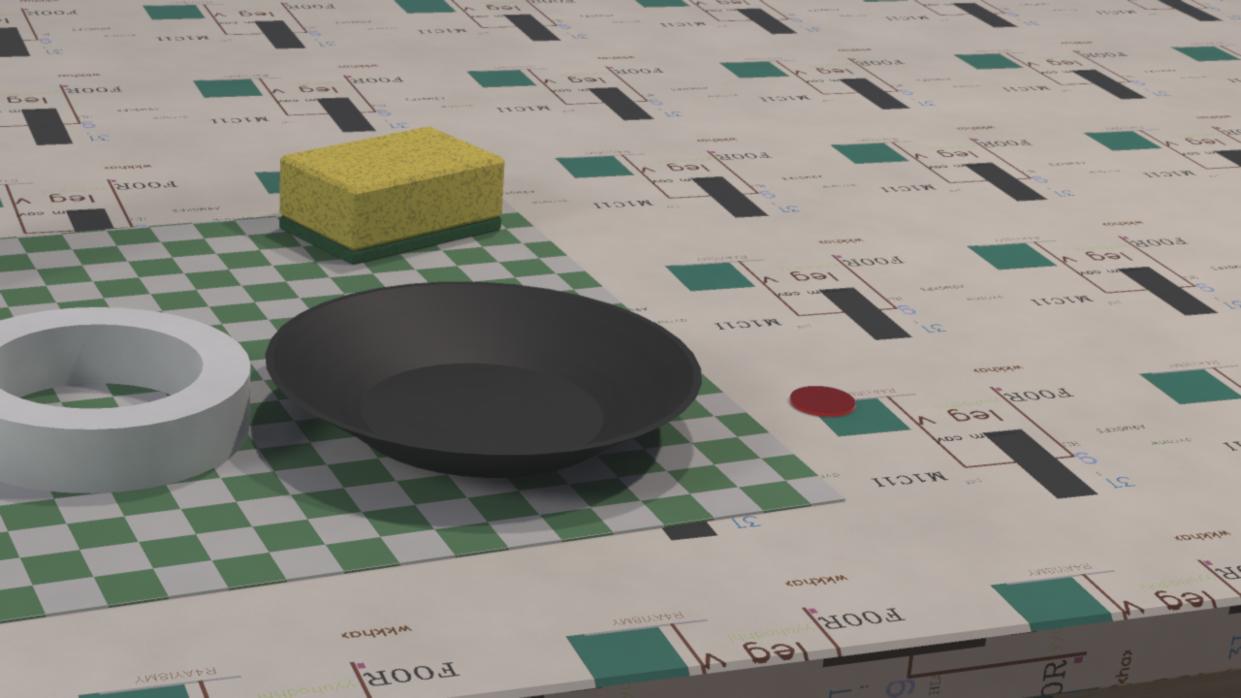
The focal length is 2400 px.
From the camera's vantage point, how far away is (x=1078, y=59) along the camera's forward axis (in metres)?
1.438

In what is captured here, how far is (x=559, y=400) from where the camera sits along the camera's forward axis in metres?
0.909

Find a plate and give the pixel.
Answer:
(483, 374)

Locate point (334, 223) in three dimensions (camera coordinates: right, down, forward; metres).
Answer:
(-0.124, -0.054, 1.038)

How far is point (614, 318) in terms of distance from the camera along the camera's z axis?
0.942 m

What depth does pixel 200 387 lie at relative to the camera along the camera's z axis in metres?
0.849

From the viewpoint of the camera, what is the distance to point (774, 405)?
0.932 meters

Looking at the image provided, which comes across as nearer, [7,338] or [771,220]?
[7,338]

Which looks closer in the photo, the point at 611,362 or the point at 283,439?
the point at 283,439

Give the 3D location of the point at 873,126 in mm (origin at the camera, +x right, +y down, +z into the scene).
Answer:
(135, -119, 1282)

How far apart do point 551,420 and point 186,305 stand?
180mm

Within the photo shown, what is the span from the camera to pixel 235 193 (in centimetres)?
111.3

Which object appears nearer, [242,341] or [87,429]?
[87,429]

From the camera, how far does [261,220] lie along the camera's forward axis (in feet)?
3.539

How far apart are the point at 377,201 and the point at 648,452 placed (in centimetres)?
21.4

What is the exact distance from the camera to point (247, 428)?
86.8 centimetres

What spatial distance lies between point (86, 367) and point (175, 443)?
0.091 metres

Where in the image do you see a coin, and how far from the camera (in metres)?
(822, 400), 0.934 metres

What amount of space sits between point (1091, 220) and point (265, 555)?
527 mm
